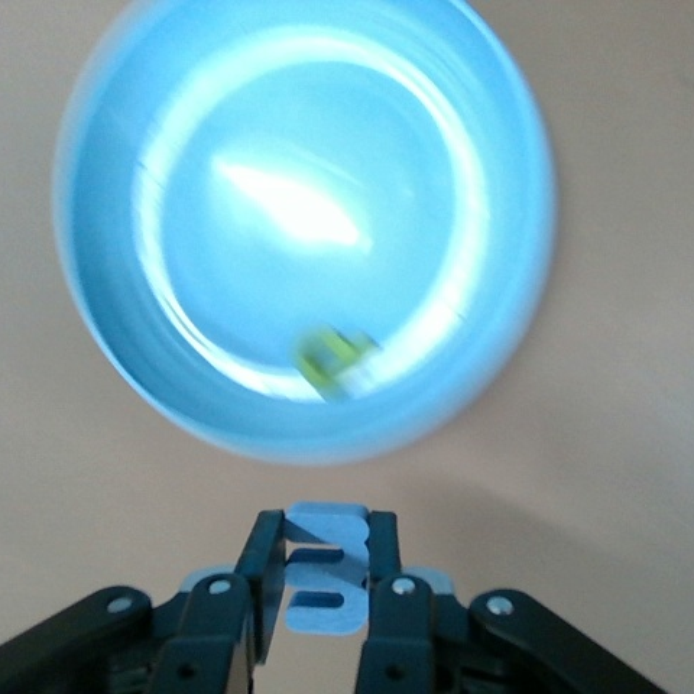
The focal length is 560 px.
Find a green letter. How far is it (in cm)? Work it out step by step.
Location: (340, 359)
Edge pixels: (312, 385), (344, 334)
Size in the image = √((344 - 312)² + (385 - 334)²) = 60 px
Real size ≈ 2.6 cm
Distance from the camera = focal length · real size / size in the image = 560 · 2.6 / 60 = 24.3 cm
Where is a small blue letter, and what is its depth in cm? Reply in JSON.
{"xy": [324, 603], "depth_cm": 14.6}
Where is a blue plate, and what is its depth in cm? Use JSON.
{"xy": [181, 172], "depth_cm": 24.7}
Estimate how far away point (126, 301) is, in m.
0.249
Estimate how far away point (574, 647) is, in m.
0.098
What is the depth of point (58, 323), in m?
0.272
